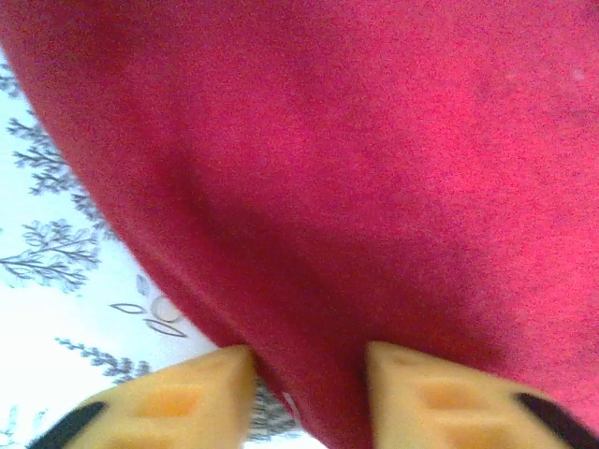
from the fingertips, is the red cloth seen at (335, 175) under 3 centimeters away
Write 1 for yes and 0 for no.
0
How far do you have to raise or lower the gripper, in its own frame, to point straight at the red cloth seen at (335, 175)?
4.4 centimeters up
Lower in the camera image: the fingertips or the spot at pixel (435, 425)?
the spot at pixel (435, 425)
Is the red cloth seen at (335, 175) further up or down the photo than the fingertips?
up
